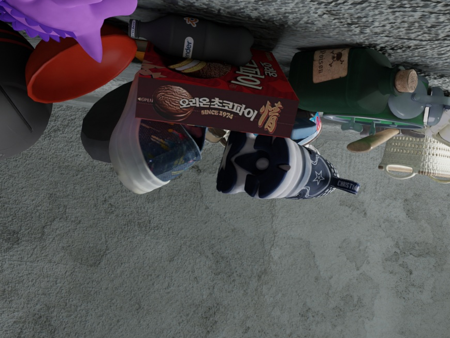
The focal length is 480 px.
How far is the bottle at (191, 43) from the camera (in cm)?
43.1
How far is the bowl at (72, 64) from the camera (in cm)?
50.2
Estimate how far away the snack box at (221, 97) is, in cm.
46.2
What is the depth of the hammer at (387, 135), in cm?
72.5
